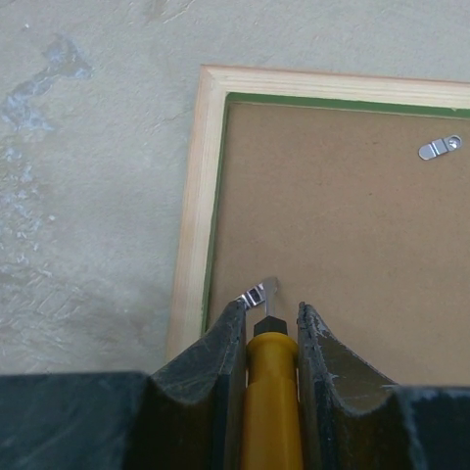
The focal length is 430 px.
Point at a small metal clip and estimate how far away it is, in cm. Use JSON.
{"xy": [444, 146], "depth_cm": 22.5}
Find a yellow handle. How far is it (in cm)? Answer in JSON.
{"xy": [270, 449], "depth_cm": 8.7}
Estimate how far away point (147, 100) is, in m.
0.23
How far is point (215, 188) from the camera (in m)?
0.22
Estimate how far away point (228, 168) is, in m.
0.22
